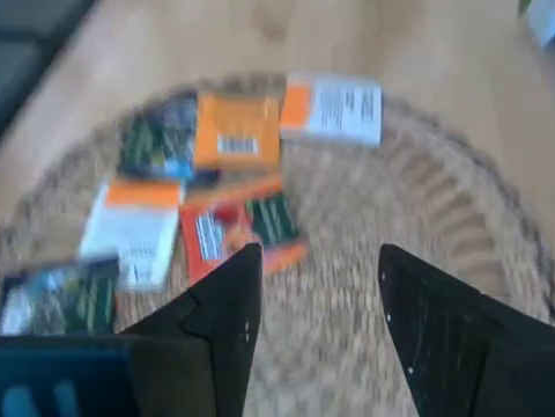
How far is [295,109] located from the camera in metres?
0.317

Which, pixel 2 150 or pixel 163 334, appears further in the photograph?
pixel 2 150

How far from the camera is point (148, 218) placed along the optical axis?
10.40 inches

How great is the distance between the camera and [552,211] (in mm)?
260

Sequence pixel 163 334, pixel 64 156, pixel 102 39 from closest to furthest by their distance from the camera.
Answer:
pixel 163 334 → pixel 64 156 → pixel 102 39

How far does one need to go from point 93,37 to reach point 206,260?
0.307 m

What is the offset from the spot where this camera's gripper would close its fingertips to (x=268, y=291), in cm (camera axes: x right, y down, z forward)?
(-1.7, 3.4, 12.8)

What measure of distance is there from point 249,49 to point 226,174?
16.2 centimetres

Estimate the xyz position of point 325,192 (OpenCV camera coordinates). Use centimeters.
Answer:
(3.5, -1.1, 27.4)

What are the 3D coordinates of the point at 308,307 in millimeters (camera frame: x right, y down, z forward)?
(19, 60, 231)

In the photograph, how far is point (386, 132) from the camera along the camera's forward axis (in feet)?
0.992

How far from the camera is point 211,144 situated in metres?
0.289

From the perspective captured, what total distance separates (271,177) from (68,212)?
0.501 ft

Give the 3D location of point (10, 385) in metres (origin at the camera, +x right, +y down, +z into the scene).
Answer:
(-0.025, 0.017, 0.036)

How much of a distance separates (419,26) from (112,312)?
1.260ft

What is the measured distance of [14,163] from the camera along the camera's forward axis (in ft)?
1.021

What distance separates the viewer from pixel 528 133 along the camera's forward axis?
299mm

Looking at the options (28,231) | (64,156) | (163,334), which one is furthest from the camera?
(64,156)

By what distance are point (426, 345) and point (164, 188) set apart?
23.3 cm

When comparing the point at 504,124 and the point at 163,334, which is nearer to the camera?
the point at 163,334

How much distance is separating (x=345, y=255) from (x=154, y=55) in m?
0.283

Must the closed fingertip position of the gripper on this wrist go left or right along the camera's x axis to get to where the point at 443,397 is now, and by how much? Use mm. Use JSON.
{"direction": "right", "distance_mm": 22}

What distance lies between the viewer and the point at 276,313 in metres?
0.230

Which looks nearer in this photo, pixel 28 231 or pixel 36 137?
pixel 28 231

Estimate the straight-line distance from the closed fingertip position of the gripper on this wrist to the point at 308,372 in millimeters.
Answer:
125

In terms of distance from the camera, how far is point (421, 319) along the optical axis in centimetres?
8.2

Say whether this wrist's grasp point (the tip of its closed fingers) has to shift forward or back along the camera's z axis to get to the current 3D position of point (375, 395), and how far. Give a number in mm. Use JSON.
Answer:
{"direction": "forward", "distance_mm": 94}
